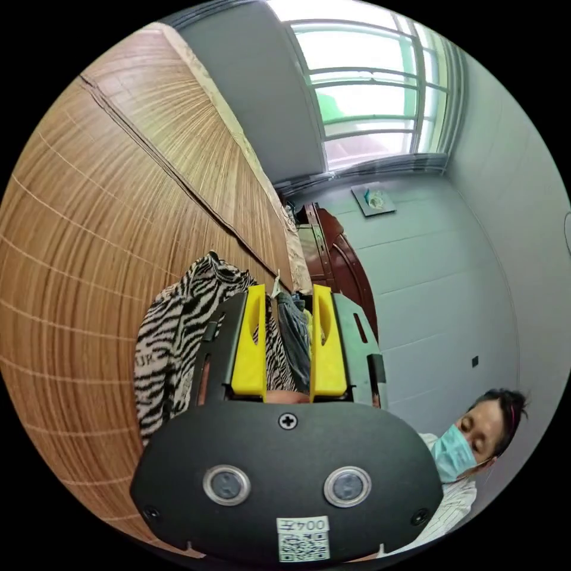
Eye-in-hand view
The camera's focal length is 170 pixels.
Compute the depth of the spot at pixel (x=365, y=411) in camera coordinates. It's 4.7 centimetres away.
